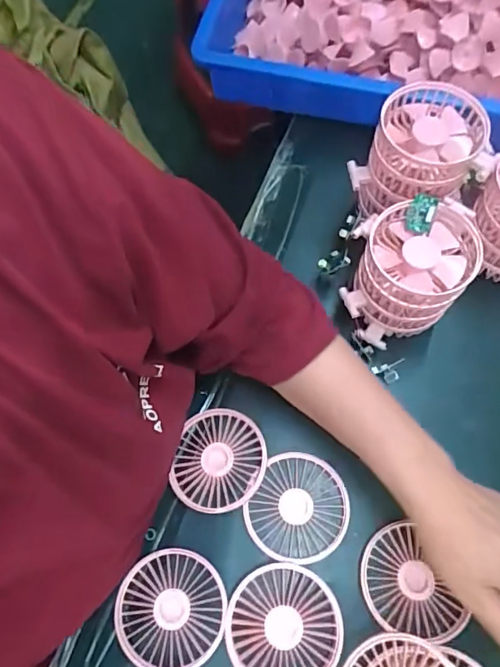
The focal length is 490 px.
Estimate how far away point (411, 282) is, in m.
0.393
